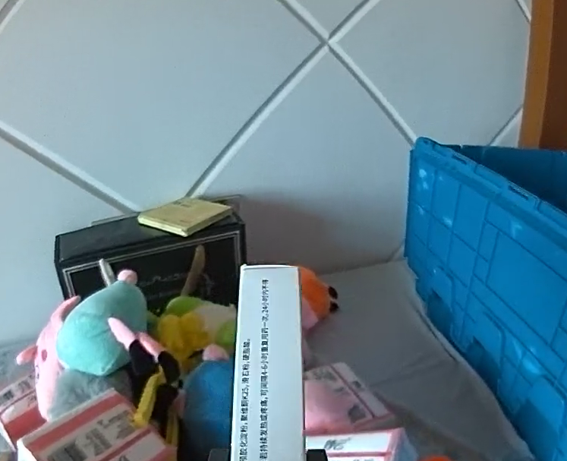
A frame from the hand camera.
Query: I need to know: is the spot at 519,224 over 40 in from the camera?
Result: No
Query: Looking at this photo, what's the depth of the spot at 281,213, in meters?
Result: 0.856 m
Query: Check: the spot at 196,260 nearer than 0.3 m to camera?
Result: No
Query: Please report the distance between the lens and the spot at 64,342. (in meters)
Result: 0.454 m
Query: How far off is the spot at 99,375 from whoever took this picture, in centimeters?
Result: 44.6 cm
